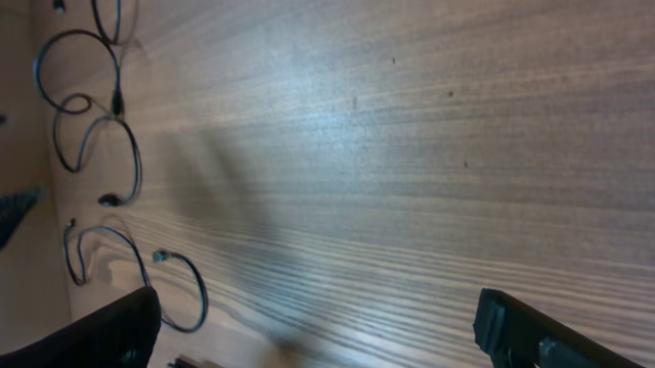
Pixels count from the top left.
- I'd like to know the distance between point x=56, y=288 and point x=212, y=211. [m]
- It comes to 0.543 m.
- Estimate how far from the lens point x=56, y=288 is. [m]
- Approximately 0.706 m.
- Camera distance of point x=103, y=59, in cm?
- 53.5 cm or so.
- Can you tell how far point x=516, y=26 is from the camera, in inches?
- About 9.3 in.
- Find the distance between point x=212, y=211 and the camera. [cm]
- Close to 43.3 cm.
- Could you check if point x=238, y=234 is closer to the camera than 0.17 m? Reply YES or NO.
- NO
